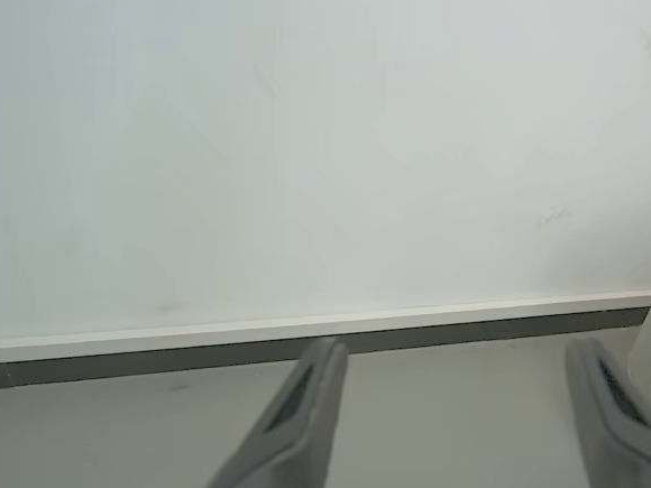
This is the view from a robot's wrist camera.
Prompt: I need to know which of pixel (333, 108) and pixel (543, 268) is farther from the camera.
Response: pixel (543, 268)

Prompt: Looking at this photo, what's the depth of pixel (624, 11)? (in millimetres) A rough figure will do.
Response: ~582 mm

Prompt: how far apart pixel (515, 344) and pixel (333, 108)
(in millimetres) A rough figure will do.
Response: ~449 mm

